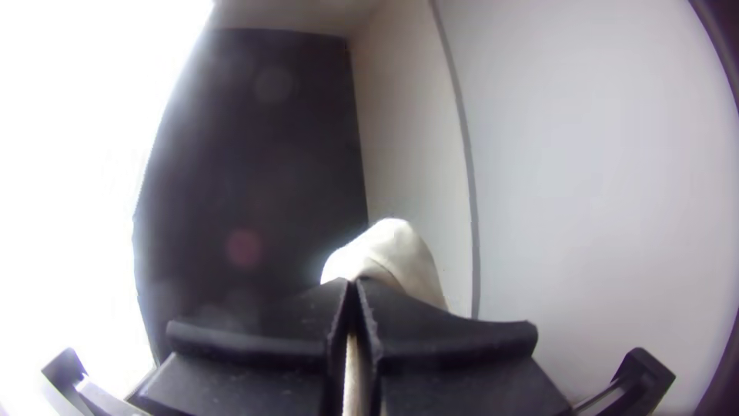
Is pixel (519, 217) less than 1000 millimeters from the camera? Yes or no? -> Yes
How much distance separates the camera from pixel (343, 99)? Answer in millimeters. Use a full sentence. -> The depth of pixel (343, 99) is 1178 millimeters.
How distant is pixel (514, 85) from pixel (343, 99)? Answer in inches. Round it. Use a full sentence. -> Pixel (514, 85) lies at a distance from pixel (343, 99) of about 32 inches.
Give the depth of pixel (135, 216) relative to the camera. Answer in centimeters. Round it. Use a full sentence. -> The range from the camera to pixel (135, 216) is 79 centimeters.
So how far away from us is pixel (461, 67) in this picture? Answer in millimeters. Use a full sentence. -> Seen from the camera, pixel (461, 67) lies at a depth of 657 millimeters.
